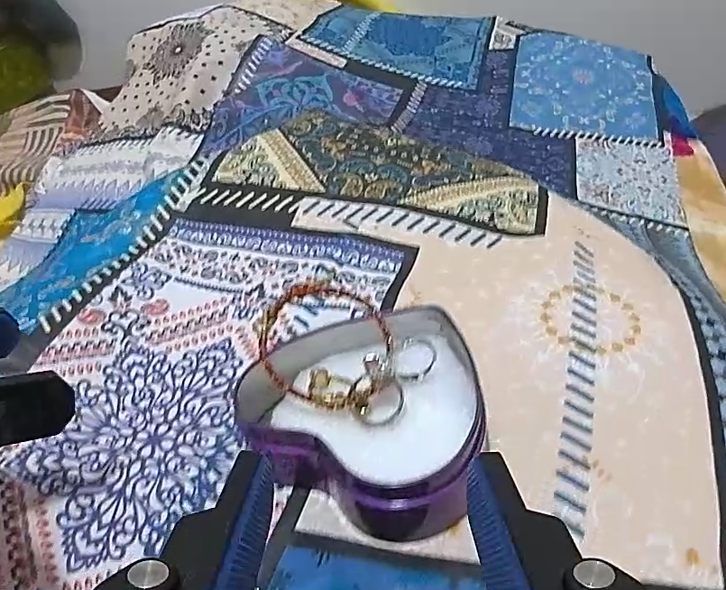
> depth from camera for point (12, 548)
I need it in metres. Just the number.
0.178
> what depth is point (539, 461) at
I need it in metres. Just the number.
0.205
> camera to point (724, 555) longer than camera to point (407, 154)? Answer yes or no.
no
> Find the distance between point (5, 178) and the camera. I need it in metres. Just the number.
0.892
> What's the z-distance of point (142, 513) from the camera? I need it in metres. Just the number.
0.210
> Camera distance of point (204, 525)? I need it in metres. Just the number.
0.088
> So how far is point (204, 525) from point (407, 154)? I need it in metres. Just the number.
0.352
